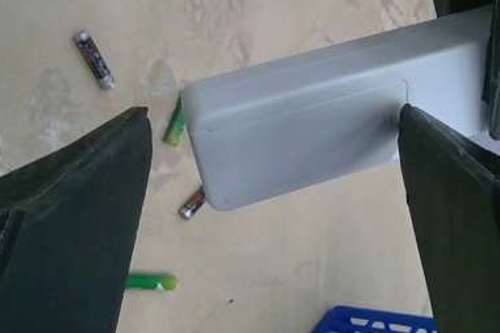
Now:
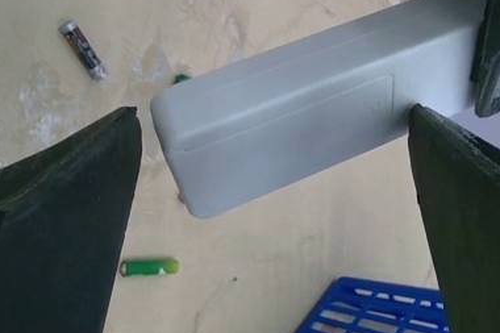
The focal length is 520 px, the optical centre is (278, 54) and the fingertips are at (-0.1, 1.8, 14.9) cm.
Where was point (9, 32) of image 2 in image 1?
[25, 37]
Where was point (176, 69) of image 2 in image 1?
[182, 84]
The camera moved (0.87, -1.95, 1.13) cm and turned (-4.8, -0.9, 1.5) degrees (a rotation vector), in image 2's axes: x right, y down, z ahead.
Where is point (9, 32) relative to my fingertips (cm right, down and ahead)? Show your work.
Same point in image 1: (25, 37)
Lens distortion: small
Without the rotation = (25, 37) rotated by (4.8, 0.9, -1.5) degrees = (33, 0)
Disparity in y = 0 - 32 = -32 px
Pixels from centre = 0 - 54 = -54 px
Depth = (focal length × move down - pixels from centre × move ahead) / disparity = (520 × (-1.95) - (-54) × 1.13) / (-32) = (-1014 - (-61.02)) / (-32) = -952.98 / (-32) = 29.8 cm
Right of the camera = (x - centre x) × depth / focal length = (9 - 278) × 29.8 / 520 = -15.4 cm
Down from the camera = (y - centre y) × depth / focal length = (32 - 54) × 29.8 / 520 = -1.3 cm
From the fingertips = (right, down, depth) - fingertips = (-15.4, -1.3, 29.8) - (-0.1, 1.8, 14.9) = (-15.3, -3.1, 14.9) cm
Is that point where the fingertips would close? no
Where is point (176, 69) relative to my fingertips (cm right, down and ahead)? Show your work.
Same point in image 1: (182, 84)
Lens distortion: small
Without the rotation = (182, 84) rotated by (4.8, 0.9, -1.5) degrees = (191, 43)
Disparity in y = 43 - 69 = -26 px
Pixels from centre = 43 - 54 = -11 px
Depth = (focal length × move down - pixels from centre × move ahead) / disparity = (520 × (-1.95) - (-11) × 1.13) / (-26) = (-1014 - (-12.43)) / (-26) = -1001.57 / (-26) = 38.5 cm
Right of the camera = (x - centre x) × depth / focal length = (176 - 278) × 38.5 / 520 = -7.6 cm
Down from the camera = (y - centre y) × depth / focal length = (69 - 54) × 38.5 / 520 = 1.1 cm
From the fingertips = (right, down, depth) - fingertips = (-7.6, 1.1, 38.5) - (-0.1, 1.8, 14.9) = (-7.5, -0.7, 23.6) cm
Is that point where the fingertips would close? no
